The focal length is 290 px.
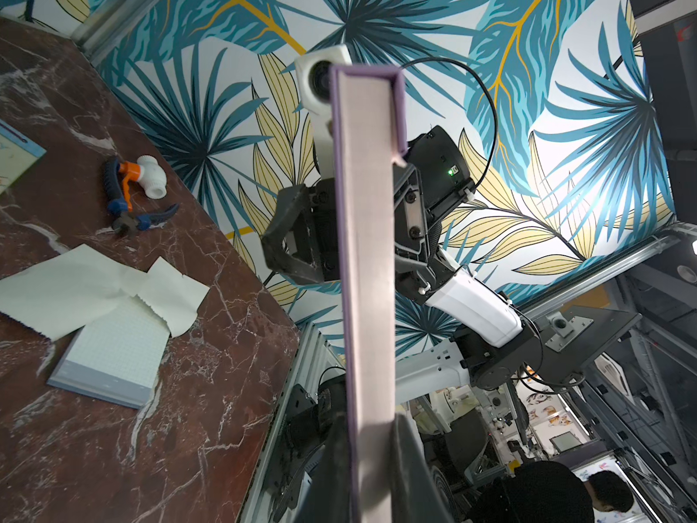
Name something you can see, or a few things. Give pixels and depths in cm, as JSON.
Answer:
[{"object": "white fitting", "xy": [153, 177], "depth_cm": 53.3}]

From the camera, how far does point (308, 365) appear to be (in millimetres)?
721

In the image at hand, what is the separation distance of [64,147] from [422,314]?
0.772 metres

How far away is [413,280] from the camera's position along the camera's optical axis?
29.9 centimetres

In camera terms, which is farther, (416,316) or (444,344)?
(416,316)

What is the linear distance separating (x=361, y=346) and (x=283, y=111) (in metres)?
0.684

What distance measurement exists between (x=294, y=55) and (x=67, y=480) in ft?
2.274

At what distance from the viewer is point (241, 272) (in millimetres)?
683

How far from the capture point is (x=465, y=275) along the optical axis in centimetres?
34.6

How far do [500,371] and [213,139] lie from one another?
73.1 centimetres

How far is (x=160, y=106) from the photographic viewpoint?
681 mm

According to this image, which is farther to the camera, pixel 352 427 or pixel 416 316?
pixel 416 316

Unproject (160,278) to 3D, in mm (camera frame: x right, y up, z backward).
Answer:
(-289, -25, -479)

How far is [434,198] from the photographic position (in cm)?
27.5

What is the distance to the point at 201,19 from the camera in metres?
0.618

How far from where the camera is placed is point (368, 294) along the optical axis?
74 millimetres

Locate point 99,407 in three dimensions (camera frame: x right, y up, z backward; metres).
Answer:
(-0.266, -0.147, -0.337)

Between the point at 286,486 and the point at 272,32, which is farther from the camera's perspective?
the point at 272,32
